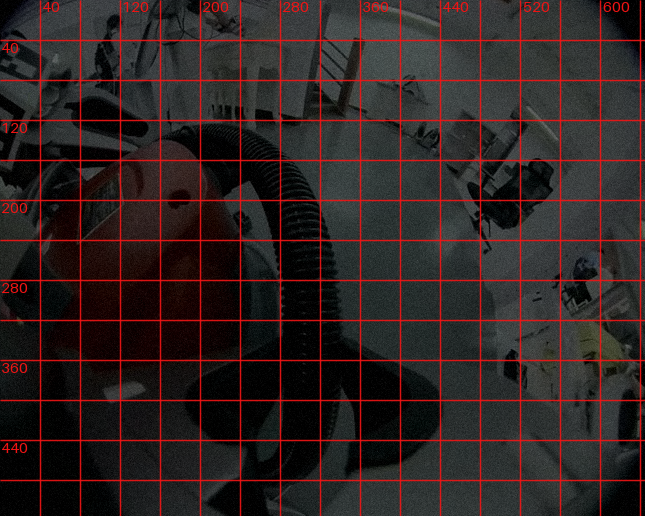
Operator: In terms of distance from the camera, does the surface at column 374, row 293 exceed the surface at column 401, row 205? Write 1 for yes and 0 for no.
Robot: 0
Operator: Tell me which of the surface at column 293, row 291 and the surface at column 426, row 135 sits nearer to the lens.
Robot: In this photo, of the surface at column 293, row 291 and the surface at column 426, row 135, the one closer to the camera is the surface at column 293, row 291.
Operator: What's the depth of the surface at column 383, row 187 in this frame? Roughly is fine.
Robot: The estimated depth of the surface at column 383, row 187 from the camera is 41 inches.
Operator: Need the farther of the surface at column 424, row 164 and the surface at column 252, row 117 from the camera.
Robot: Out of the surface at column 424, row 164 and the surface at column 252, row 117, the one further from the camera is the surface at column 424, row 164.
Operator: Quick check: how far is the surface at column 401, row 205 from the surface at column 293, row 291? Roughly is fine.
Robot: Measured point to point, the surface at column 401, row 205 and the surface at column 293, row 291 are 42 inches apart.
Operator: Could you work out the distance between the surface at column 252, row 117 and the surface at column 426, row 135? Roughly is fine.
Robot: Taking depth into account, the surface at column 252, row 117 and the surface at column 426, row 135 are 115 inches apart.
